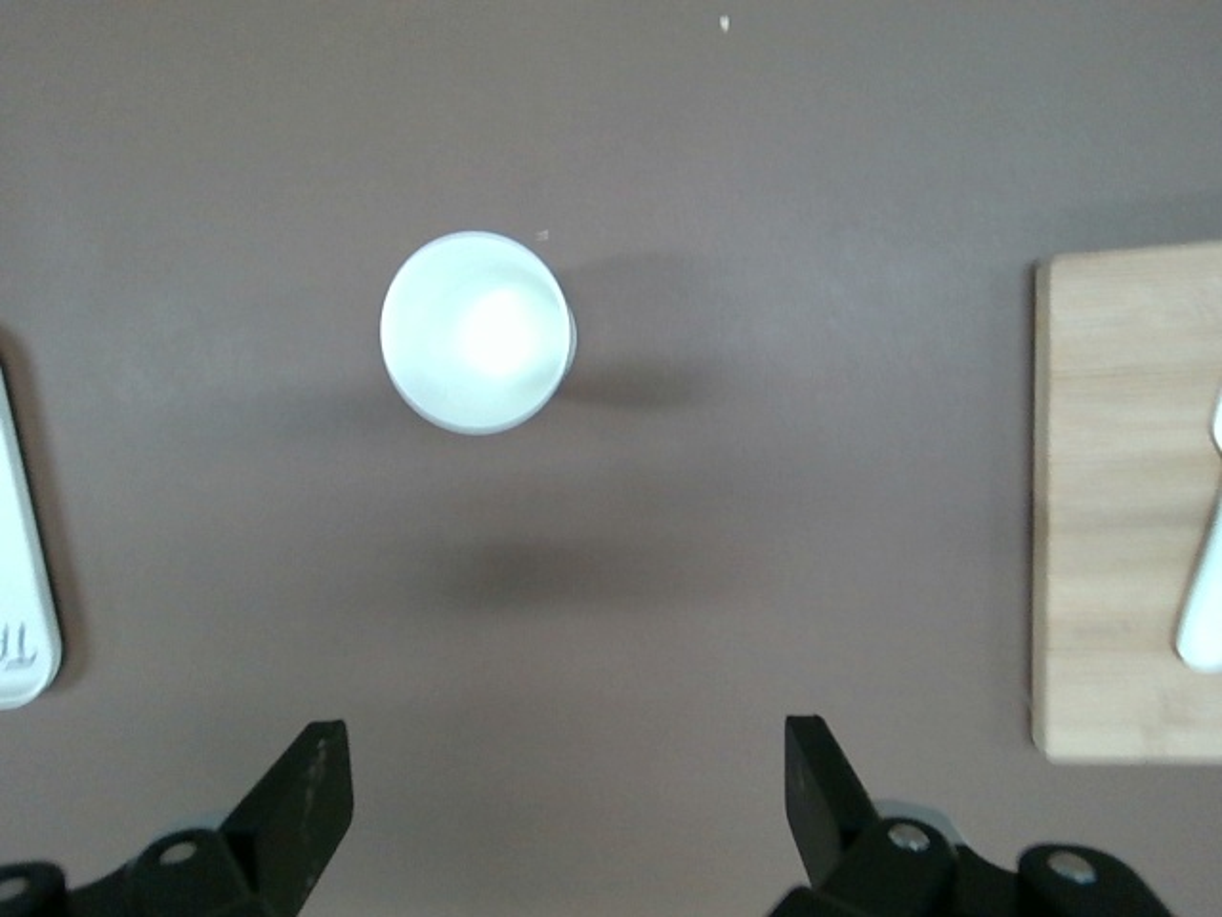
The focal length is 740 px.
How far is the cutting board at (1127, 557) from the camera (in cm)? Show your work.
Physical span ~ 23.8 cm
Endpoints: (1127, 251), (1127, 761)
Span in pixels = 761 - 251 = 510 px
Depth = focal length * physical span / span in pixels = 740 * 23.8 / 510 = 34.5 cm
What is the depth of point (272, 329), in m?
0.38
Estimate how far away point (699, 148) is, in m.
0.34
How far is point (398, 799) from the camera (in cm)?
40.7
